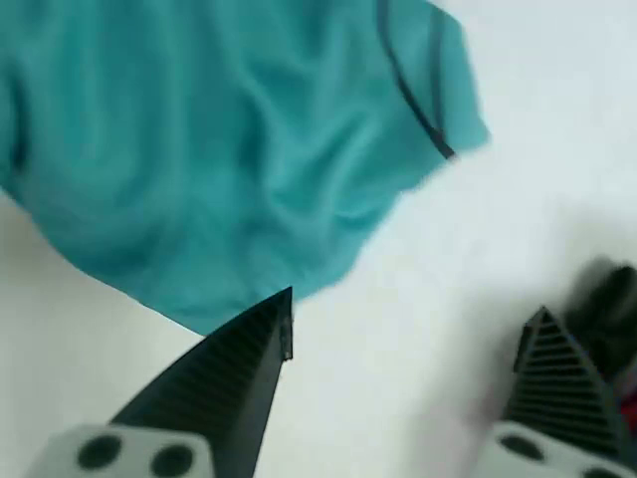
Depth of the spot at [381, 282] from the viewer? -> 0.208 meters.
Depth of the spot at [239, 121] from the viewer? -> 0.186 meters.
Depth of the spot at [621, 358] from the viewer? -> 0.196 meters.
Depth of the spot at [230, 89] from the viewer? -> 0.183 meters.
Depth of the spot at [66, 75] from the viewer? -> 0.175 meters.
